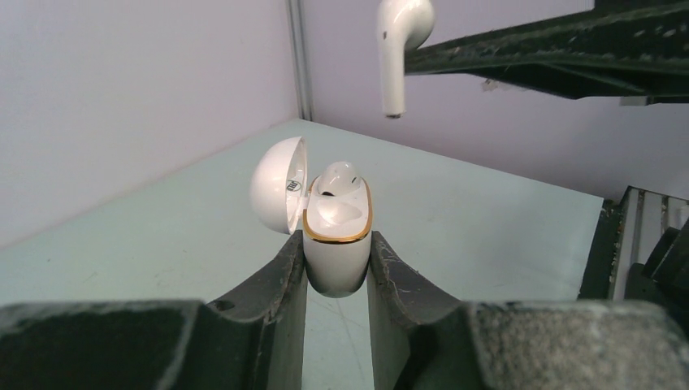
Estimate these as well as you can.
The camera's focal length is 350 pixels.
For this image, is the camera closer to pixel column 486, row 203 or not, when compared with pixel column 361, row 278? Return a boolean.
false
Report the depth value at pixel column 417, row 147.
approximately 0.797 meters
Which of pixel column 502, row 262 and pixel column 286, row 249 is at the front, depth-wise?
pixel column 286, row 249
How far does pixel column 197, row 235 lie from the point of view of this shot?
approximately 0.534 meters
What depth does the camera see the open case at column 335, row 272 at?
approximately 0.108 meters
